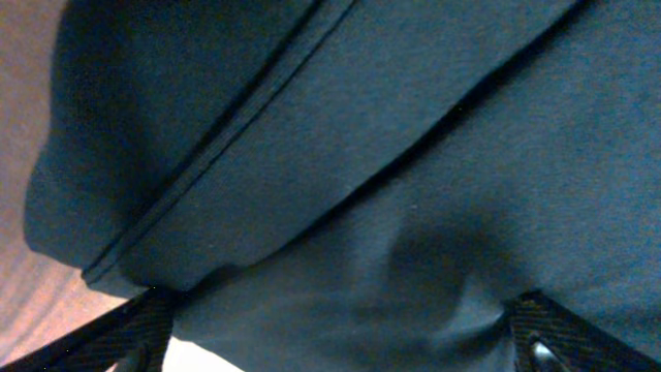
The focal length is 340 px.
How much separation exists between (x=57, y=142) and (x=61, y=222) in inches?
1.35

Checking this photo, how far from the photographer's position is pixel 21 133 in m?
0.11

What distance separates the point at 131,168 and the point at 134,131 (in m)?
0.01

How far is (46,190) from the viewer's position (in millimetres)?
116

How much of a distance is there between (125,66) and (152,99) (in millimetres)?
11

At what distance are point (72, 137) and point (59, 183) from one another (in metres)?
0.02

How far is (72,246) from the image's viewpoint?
0.420ft

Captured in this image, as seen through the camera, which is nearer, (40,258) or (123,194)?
(123,194)

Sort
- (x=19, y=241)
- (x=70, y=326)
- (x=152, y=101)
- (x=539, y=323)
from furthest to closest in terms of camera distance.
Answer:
(x=70, y=326), (x=19, y=241), (x=152, y=101), (x=539, y=323)

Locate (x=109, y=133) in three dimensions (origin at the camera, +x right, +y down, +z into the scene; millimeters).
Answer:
(-67, -16, 103)

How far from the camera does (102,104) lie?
98 mm

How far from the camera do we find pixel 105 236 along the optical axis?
123mm

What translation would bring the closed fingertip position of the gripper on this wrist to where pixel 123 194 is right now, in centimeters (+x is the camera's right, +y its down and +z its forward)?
(-6.9, -3.1, 1.8)

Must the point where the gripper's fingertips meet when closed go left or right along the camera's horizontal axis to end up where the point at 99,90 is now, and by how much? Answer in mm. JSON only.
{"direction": "left", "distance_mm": 66}

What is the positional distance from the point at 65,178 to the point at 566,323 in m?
0.15

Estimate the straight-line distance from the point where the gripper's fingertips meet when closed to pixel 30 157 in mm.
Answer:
111

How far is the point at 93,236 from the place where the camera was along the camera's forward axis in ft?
0.41

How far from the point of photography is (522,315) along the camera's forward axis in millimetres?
83

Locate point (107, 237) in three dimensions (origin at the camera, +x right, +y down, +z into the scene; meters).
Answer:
(-0.081, 0.019, 0.123)

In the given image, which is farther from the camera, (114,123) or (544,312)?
(114,123)

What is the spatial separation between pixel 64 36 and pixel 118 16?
1.9cm

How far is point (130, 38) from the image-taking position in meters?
0.09

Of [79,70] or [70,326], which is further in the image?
[70,326]

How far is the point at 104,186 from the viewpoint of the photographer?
113 millimetres

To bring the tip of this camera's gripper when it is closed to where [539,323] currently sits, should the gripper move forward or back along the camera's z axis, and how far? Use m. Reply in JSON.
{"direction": "back", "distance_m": 0.020}

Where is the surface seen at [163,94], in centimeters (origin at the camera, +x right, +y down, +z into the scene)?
(-4.6, -2.5, 9.4)

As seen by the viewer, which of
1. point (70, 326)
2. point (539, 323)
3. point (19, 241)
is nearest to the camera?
point (539, 323)
